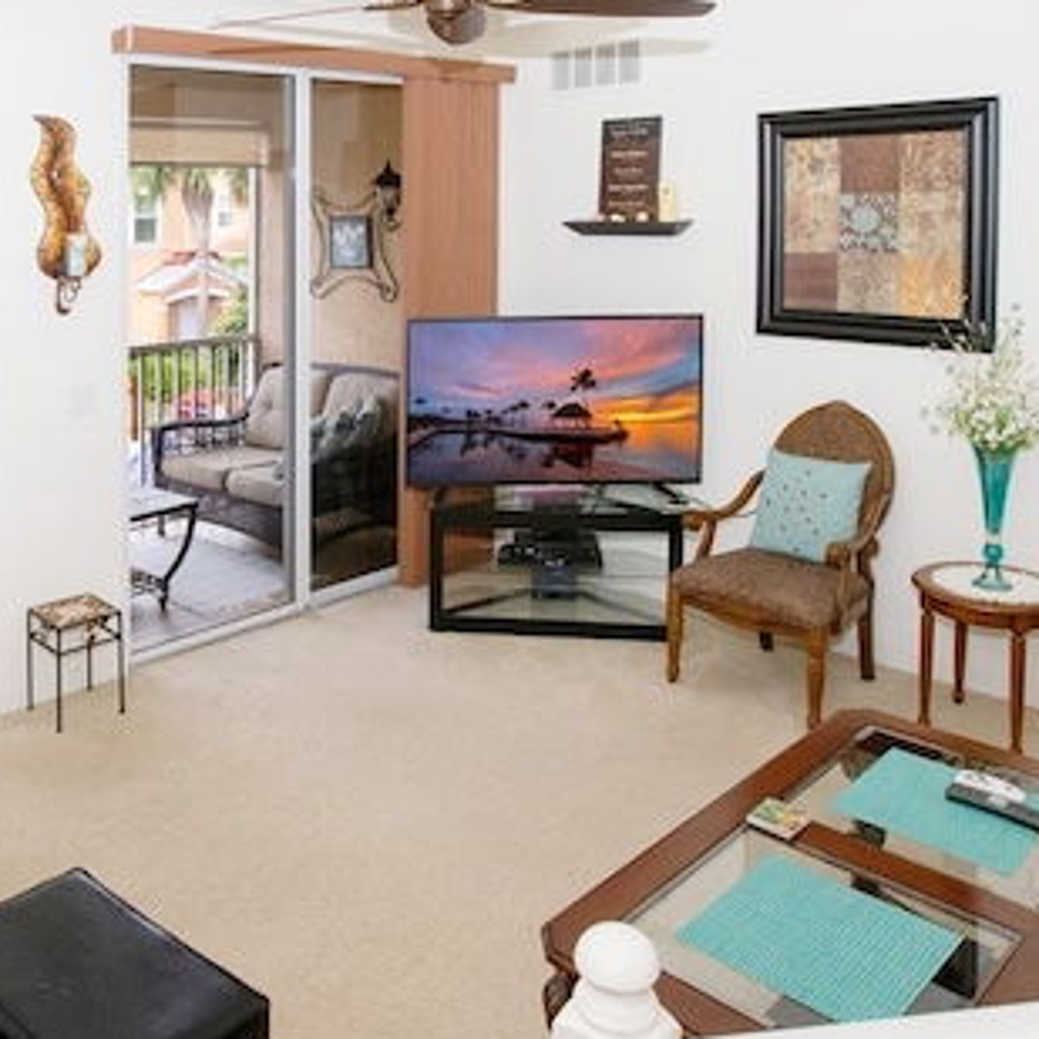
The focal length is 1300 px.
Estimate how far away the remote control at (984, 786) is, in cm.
312.1
